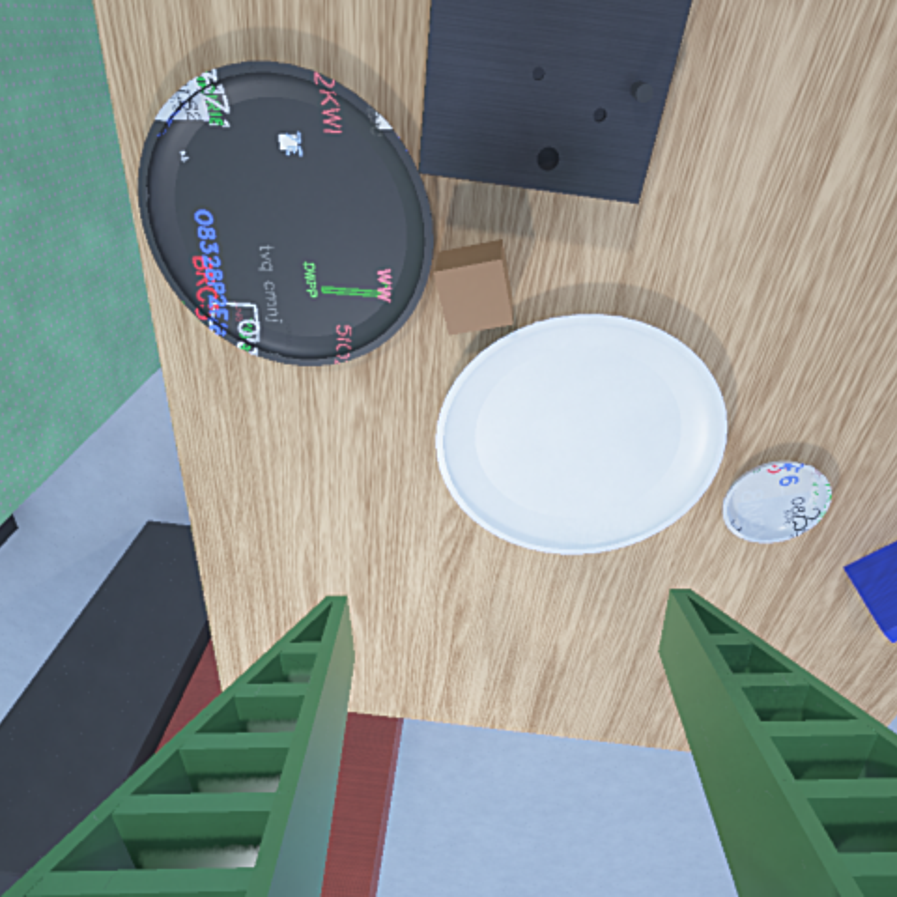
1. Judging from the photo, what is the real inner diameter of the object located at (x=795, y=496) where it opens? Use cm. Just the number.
6
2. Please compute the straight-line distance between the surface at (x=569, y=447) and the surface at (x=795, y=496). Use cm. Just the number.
14
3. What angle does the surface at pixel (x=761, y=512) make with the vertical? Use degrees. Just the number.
90
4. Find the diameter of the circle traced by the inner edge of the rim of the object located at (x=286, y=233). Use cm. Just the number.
13
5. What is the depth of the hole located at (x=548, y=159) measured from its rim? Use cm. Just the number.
1
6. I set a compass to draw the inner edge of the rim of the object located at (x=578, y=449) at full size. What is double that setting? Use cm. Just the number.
16
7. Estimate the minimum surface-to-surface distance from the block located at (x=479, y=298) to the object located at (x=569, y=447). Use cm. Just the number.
1
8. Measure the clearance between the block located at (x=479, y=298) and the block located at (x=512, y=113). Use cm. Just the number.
3
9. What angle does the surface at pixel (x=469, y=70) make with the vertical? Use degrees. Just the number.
90
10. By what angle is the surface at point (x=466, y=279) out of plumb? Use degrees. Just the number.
90
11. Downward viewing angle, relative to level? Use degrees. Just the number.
55
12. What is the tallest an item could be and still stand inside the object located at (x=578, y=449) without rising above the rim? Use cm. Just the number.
1
